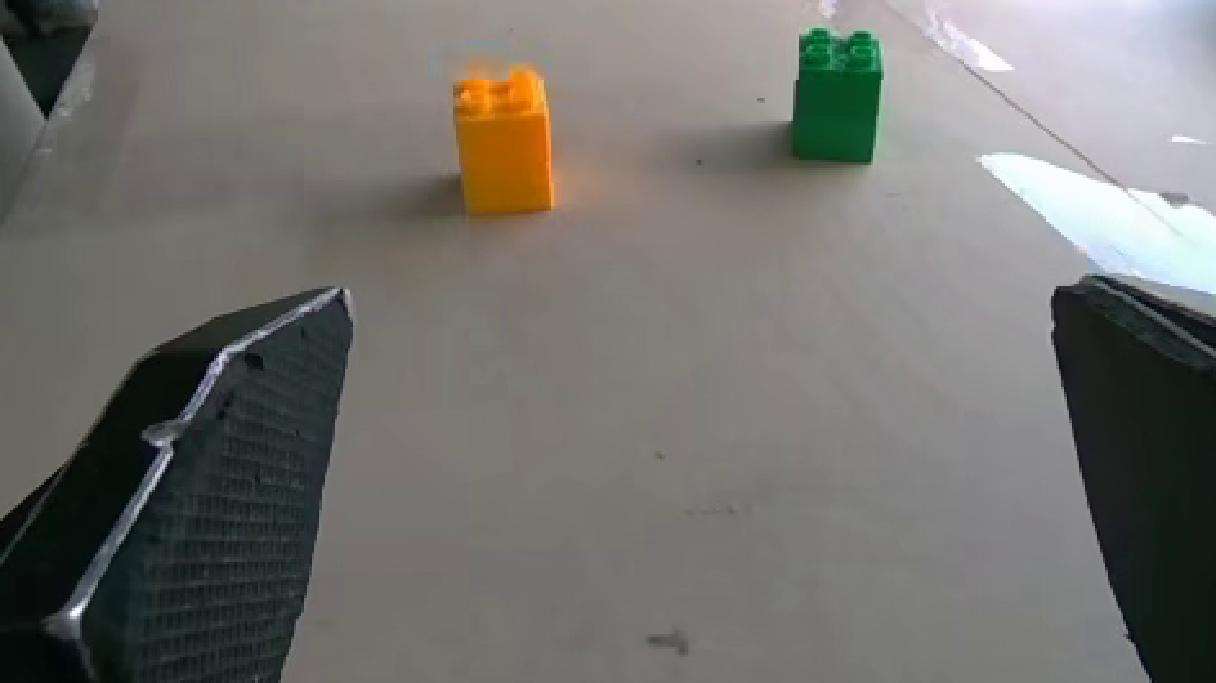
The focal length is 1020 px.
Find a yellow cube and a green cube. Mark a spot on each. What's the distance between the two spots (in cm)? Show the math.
Yellow cube: at (506, 150), depth ≈ 34.3 cm
Green cube: at (843, 68), depth ≈ 36.8 cm
Gap across the image ≈ 12.3 cm
Depth gap = 36.8 - 34.3 = 2.5 cm
Total distance = √(gap across the image² + depth gap²) = √(12.3² + 2.5²) = 12.6 cm
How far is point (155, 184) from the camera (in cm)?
38.5
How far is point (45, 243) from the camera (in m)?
0.352
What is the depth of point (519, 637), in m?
0.217
